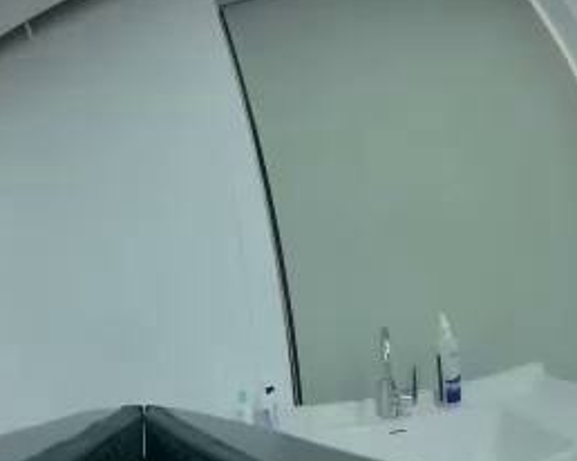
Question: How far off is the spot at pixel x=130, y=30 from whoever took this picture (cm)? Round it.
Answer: 122 centimeters

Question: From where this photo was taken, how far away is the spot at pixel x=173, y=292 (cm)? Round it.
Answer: 101 centimeters

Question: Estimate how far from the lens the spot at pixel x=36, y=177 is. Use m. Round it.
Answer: 1.08 meters

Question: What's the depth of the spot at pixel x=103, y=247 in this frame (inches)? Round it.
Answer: 41 inches

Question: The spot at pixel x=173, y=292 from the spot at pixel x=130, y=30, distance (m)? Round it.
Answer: 1.12 meters

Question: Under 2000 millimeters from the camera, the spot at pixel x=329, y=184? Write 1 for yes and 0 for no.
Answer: 1

